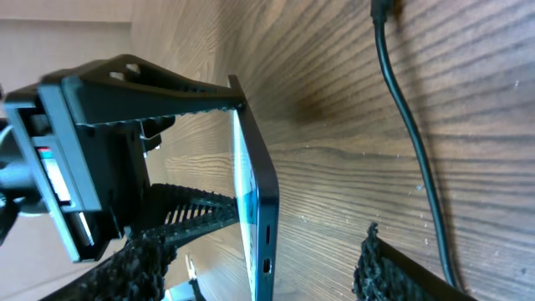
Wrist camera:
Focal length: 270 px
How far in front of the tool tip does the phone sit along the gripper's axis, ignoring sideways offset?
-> 9 millimeters
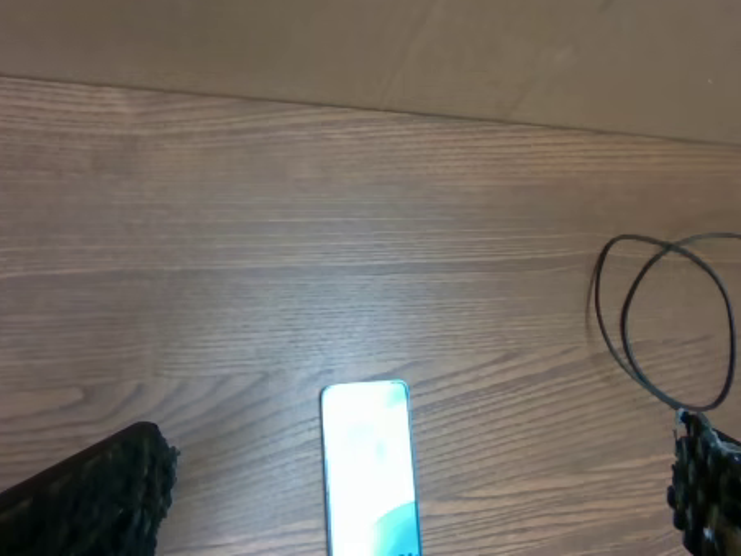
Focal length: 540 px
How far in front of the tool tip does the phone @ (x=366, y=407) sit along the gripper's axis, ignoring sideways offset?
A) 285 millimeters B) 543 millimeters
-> A)
